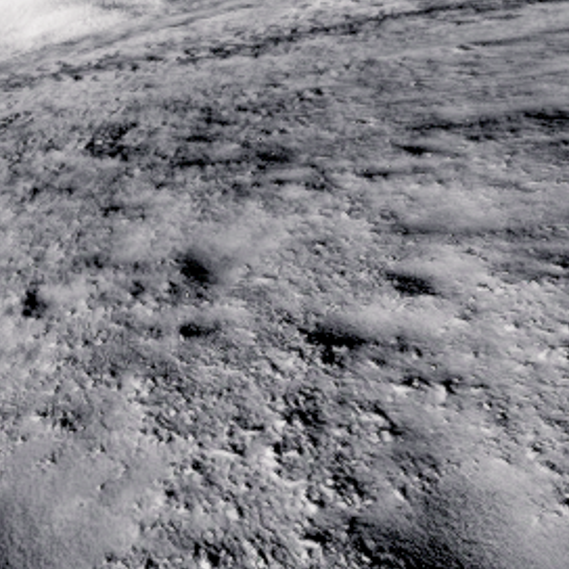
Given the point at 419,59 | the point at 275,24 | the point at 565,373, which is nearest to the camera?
the point at 565,373

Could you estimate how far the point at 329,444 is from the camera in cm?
477

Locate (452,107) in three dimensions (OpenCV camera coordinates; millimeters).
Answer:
(2824, -3076, 11713)

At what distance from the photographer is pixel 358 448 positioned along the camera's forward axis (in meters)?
4.69

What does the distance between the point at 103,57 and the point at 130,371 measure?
146 feet

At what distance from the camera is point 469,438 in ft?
15.2

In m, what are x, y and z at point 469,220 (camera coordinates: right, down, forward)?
(1.87, -0.74, 7.46)

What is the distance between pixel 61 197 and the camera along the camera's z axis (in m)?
11.8

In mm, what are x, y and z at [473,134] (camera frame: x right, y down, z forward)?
(2688, -2236, 10091)

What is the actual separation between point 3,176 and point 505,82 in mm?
10797

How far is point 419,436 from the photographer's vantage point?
470 cm

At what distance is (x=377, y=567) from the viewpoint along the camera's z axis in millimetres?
3906

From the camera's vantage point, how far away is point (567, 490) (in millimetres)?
4163

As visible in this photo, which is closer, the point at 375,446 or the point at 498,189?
the point at 375,446

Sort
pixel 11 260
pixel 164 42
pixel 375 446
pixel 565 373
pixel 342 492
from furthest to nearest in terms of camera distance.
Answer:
pixel 164 42, pixel 11 260, pixel 565 373, pixel 375 446, pixel 342 492

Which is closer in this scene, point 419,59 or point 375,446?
point 375,446

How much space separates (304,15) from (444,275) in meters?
32.7

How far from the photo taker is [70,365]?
6.27 m

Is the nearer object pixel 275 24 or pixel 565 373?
pixel 565 373

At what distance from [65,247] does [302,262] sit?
378cm

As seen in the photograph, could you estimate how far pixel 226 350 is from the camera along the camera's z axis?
6020mm

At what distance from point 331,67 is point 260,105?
3.75 m

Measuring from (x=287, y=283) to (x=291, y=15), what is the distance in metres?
34.2
